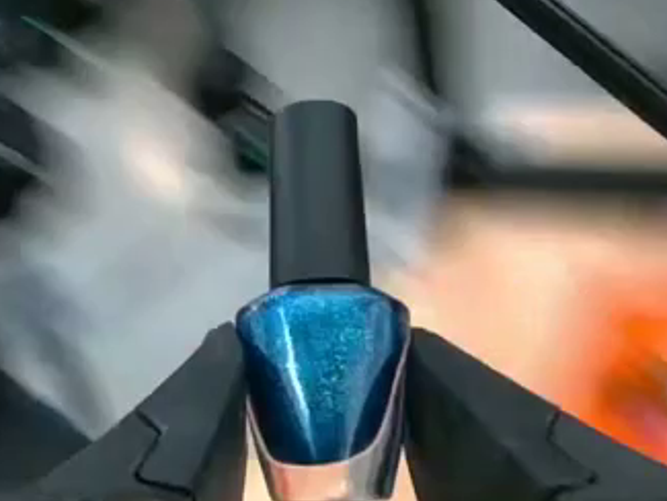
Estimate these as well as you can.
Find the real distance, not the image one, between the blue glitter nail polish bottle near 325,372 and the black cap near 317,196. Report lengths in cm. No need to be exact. 3
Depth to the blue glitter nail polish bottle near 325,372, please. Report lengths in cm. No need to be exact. 9
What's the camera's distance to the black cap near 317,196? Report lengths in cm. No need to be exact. 10
